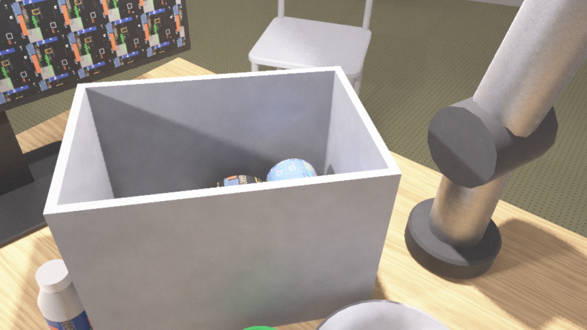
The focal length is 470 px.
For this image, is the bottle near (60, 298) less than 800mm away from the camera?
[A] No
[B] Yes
B
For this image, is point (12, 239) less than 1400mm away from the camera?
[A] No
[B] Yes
B
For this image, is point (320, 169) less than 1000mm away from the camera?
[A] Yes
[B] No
A
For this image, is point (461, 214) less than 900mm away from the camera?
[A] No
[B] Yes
B
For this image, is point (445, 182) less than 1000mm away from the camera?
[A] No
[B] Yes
B
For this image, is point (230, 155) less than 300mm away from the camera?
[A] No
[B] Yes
A
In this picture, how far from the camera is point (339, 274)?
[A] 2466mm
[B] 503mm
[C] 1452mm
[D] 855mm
B
